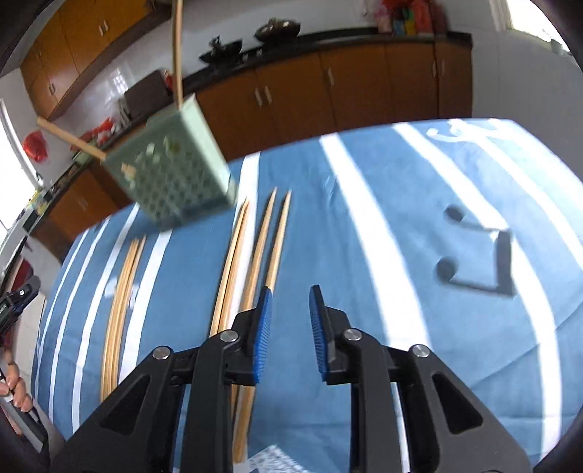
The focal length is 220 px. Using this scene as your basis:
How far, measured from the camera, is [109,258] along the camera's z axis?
31.3cm

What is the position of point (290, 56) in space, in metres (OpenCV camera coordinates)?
(-0.007, -1.012, 0.964)

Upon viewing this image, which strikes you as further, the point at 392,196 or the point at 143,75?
the point at 143,75

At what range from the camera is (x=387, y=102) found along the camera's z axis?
3.872 ft

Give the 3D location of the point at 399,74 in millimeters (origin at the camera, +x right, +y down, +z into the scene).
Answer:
(683, -1022, 1025)

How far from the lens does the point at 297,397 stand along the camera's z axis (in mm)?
128

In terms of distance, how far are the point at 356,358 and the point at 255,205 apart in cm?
23.5

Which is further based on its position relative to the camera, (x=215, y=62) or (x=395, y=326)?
(x=215, y=62)

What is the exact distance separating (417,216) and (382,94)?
1368 mm

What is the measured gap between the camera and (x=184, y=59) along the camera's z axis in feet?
4.107

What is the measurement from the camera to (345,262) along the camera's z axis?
0.191 m

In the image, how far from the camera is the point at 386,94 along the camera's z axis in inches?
44.90

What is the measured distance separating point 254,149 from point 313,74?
0.627m

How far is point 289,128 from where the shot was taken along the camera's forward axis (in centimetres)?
131.8

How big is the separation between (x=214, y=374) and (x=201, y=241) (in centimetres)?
22.6

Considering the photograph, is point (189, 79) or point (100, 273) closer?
point (100, 273)

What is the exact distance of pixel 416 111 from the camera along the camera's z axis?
1.212 meters

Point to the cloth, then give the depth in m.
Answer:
[477,258], 0.150 m
